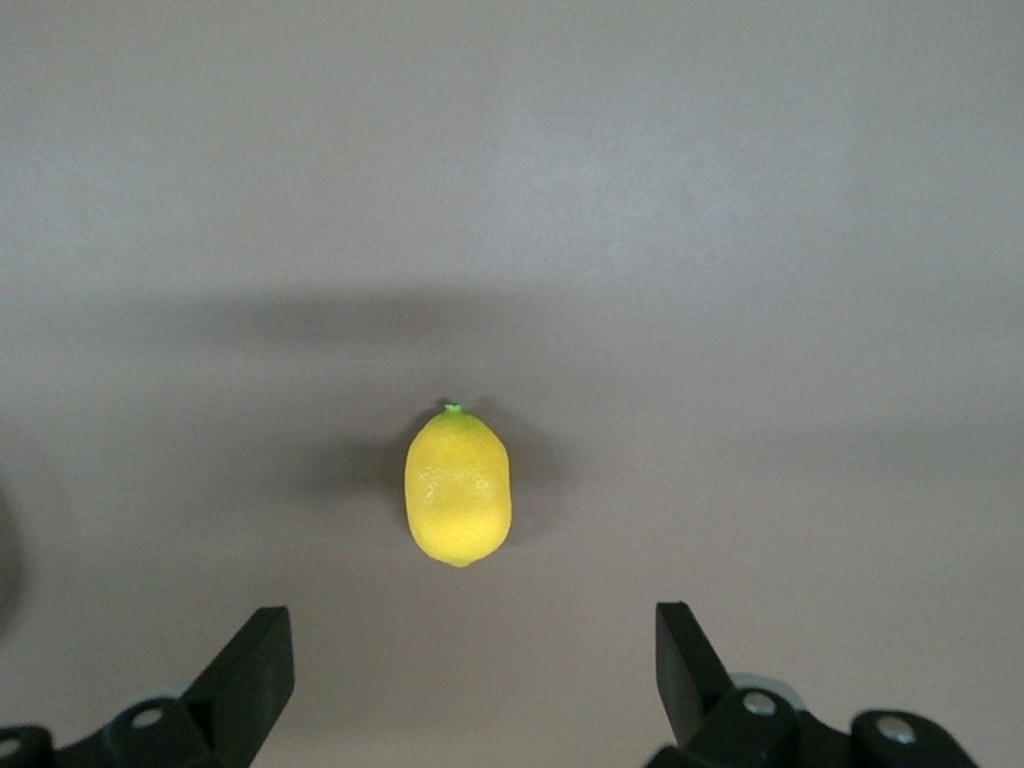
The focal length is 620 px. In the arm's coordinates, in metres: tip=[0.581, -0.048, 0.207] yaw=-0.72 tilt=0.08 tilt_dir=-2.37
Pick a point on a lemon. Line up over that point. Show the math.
Lemon: pixel (456, 463)
Where the gripper would land: (496, 415)
Offset right in the image ≈ -0.020 m
Offset up in the image ≈ -0.014 m
Image right, in the arm's axes = (cos(yaw), sin(yaw)) = (cos(-0.72), sin(-0.72)) = (0.752, -0.659)
Image up, in the arm's axes = (-sin(yaw), cos(yaw)) = (0.659, 0.752)
Move = offset right * image right + offset up * image up = -0.020 * (0.752, -0.659) + (-0.014) * (0.659, 0.752) = (-0.024, 0.003) m
Target = tip + move = (0.581, -0.048) + (-0.024, 0.003) = (0.557, -0.045) m
Distance to move = sqrt((-0.024)^2 + 0.003^2) = 0.024 m
Already lined up (within 0.02 m)? 0.024 >= 0.02, so no
